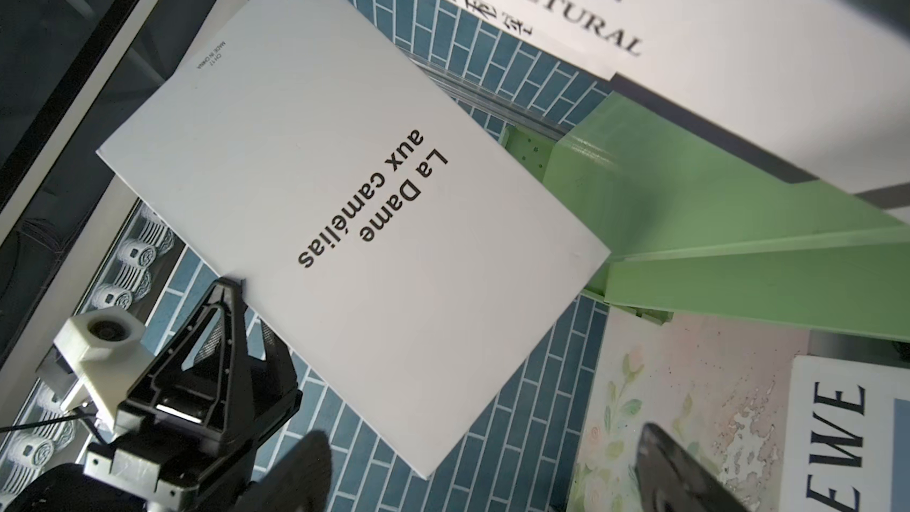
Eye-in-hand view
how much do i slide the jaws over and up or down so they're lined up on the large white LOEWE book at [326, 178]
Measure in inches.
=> Jog 3.5 inches left and 0.7 inches up.
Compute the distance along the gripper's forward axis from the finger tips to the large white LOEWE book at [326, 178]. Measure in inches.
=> Approx. 6.1 inches.
